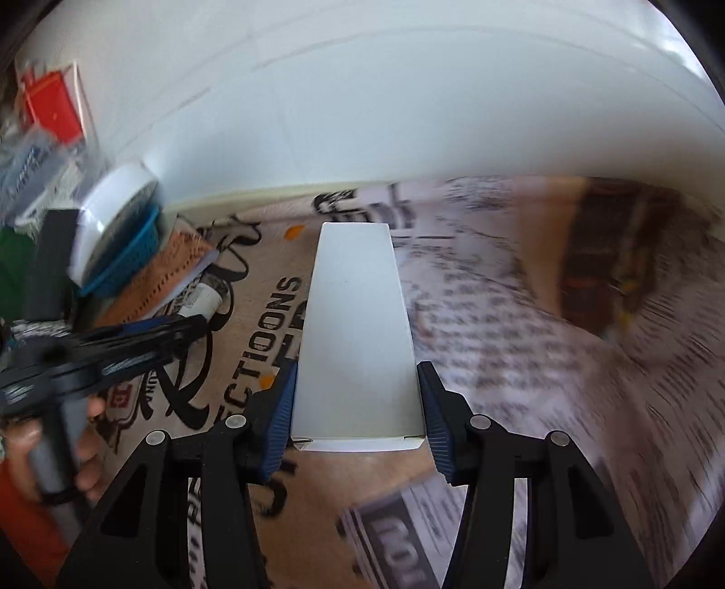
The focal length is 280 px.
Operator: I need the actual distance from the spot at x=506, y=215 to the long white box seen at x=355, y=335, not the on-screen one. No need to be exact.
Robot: Approximately 18 cm.
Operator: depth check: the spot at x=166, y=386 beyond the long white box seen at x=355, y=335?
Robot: Yes
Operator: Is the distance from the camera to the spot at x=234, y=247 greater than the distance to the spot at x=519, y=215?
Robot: Yes
